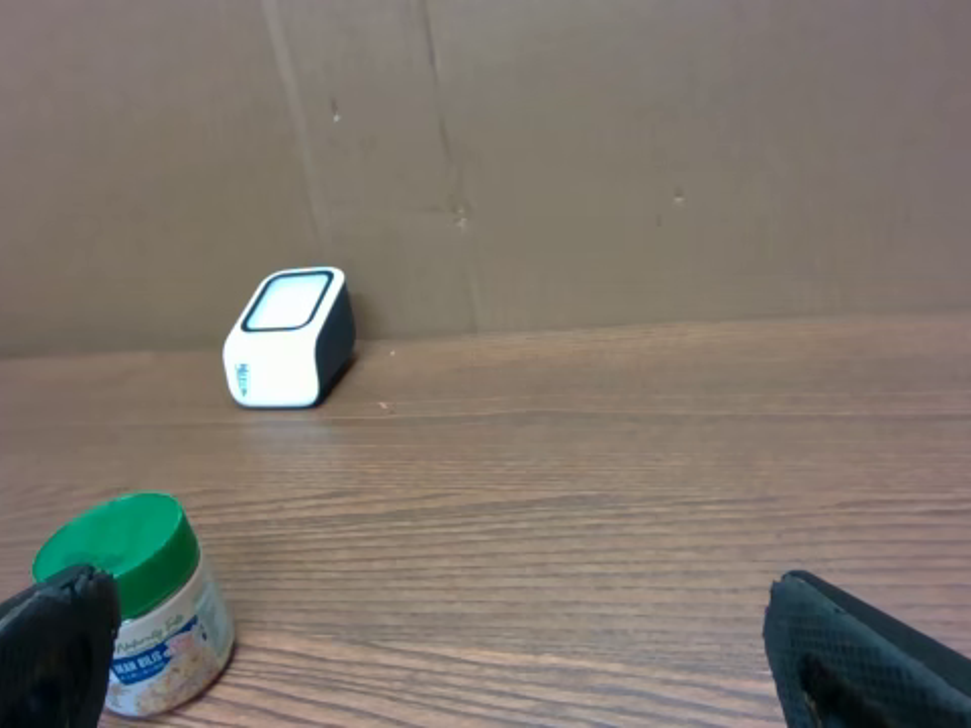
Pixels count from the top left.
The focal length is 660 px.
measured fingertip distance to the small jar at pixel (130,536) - 25.2cm
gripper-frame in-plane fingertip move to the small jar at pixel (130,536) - left 14.8cm and down 12.3cm
